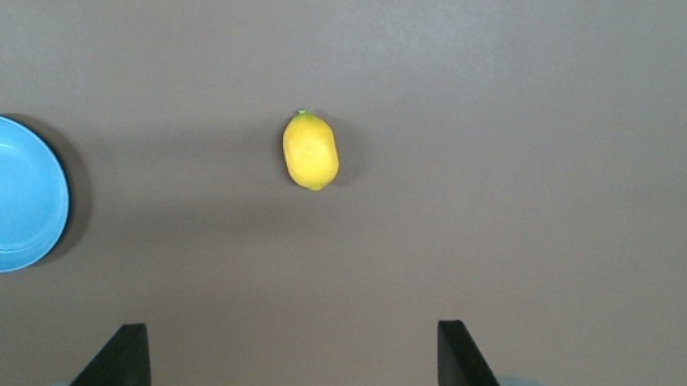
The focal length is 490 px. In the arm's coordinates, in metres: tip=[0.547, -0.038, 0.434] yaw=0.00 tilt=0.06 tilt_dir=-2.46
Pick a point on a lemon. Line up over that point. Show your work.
Lemon: at (311, 154)
Where the gripper would land: (328, 151)
Error right in the image ≈ -0.018 m
Error up in the image ≈ -0.003 m
Image right, in the arm's axes = (cos(yaw), sin(yaw)) = (cos(0.00), sin(0.00)) = (1.000, 0.000)
Image up, in the arm's axes = (-sin(yaw), cos(yaw)) = (0.000, 1.000)
Move = error right × image right + error up × image up = -0.018 × (1.000, 0.000) + (-0.003) × (0.000, 1.000) = (-0.018, -0.003) m
Goal = tip + move = (0.547, -0.038) + (-0.018, -0.003) = (0.529, -0.041) m
Distance to move = √((-0.018)² + (-0.003)²) = 0.018 m
Lined up already (within 0.02 m)? 0.018 < 0.02, so yes
